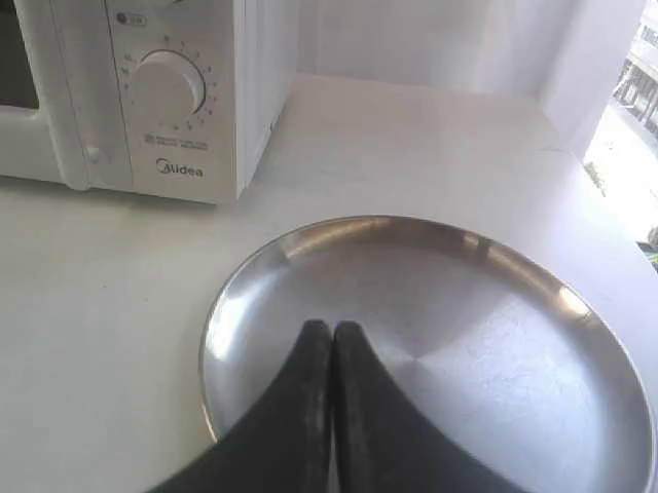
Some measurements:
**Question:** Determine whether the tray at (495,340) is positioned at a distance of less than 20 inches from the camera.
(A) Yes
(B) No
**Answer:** A

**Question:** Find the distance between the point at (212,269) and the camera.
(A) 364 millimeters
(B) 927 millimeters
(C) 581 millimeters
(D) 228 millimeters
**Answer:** A

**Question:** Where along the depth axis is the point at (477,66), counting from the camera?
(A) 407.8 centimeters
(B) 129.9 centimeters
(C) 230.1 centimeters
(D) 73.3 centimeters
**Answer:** D

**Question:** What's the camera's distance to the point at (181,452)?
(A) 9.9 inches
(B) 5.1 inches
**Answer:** A

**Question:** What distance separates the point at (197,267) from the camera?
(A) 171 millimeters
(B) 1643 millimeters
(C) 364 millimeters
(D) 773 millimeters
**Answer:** C

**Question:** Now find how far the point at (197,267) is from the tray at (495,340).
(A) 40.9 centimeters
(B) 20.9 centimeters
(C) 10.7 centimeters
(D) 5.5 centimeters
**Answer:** B

